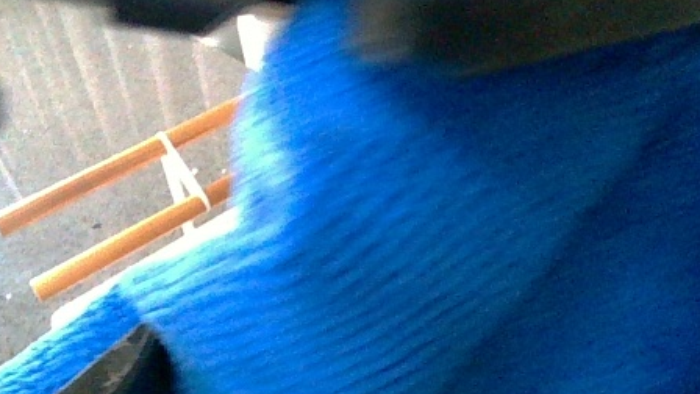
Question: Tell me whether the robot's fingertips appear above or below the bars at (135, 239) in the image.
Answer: below

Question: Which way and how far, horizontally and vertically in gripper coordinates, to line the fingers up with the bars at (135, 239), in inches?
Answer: left 5.0 inches, then down 6.3 inches

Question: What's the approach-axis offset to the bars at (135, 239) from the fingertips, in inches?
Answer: 10.5 inches

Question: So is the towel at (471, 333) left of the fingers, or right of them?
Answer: right

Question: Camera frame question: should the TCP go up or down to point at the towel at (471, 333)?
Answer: up

